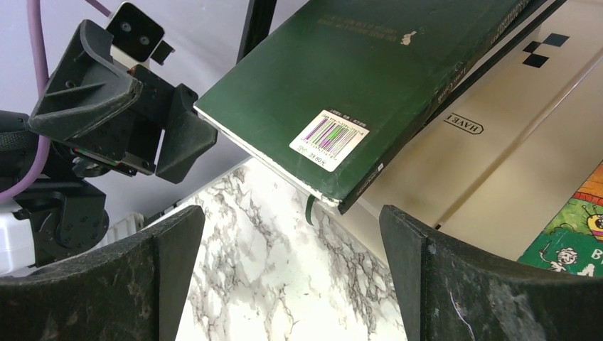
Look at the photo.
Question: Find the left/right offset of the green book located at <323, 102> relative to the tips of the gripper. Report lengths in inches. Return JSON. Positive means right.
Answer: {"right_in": 0.8}

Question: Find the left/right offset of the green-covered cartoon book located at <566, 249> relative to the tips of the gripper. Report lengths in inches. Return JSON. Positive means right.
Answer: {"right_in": 4.4}

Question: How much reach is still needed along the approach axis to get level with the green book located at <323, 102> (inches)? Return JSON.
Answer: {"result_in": 2.8}

